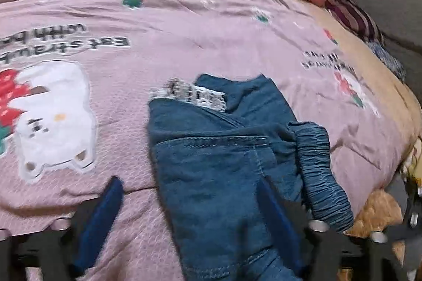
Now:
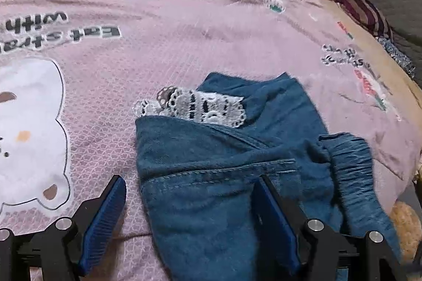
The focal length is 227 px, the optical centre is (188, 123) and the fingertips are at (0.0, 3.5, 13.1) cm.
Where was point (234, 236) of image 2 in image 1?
[217, 185]
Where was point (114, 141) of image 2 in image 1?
[128, 122]
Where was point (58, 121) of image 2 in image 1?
[86, 107]
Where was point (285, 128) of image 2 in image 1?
[258, 116]
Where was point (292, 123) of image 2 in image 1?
[264, 113]
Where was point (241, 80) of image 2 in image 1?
[225, 80]
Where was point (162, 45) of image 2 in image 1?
[164, 52]
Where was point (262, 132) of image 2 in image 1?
[239, 117]
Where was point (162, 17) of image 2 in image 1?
[163, 29]
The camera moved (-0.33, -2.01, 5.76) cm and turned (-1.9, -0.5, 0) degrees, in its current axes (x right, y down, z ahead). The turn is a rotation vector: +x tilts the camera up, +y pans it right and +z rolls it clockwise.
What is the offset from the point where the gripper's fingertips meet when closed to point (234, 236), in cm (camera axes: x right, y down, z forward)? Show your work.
In image 1: (217, 185)
Lens distortion: too large to triangulate
Depth by eye ≈ 10.5 cm
Right of the camera ≈ 2.4 cm
Down from the camera ≈ 5.8 cm
From the fingertips = (right, down, depth) - fingertips = (2.4, 5.8, 10.5) - (0.0, 3.5, 13.1) = (2.4, 2.3, -2.6) cm
Would closing now pinch that exact spot? maybe
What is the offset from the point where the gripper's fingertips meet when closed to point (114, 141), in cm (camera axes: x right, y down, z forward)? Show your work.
In image 1: (128, 122)
Lens distortion: small
Without the rotation = (128, 122) rotated by (1.9, 0.5, 0) degrees = (130, 114)
Disparity in y = 114 - 141 = -27 px
Pixels from centre = 114 - 123 = -9 px
Depth = (focal length * move down - pixels from centre * move ahead) / disparity = (227 * (-2.01) - (-9) * 5.76) / (-27) = (-456.27 - (-51.84)) / (-27) = -404.43 / (-27) = 15.0 cm
Right of the camera ≈ -5.1 cm
Down from the camera ≈ 1.2 cm
From the fingertips = (right, down, depth) - fingertips = (-5.1, 1.2, 15.0) - (0.0, 3.5, 13.1) = (-5.1, -2.3, 1.9) cm
Would closing now pinch that exact spot? no
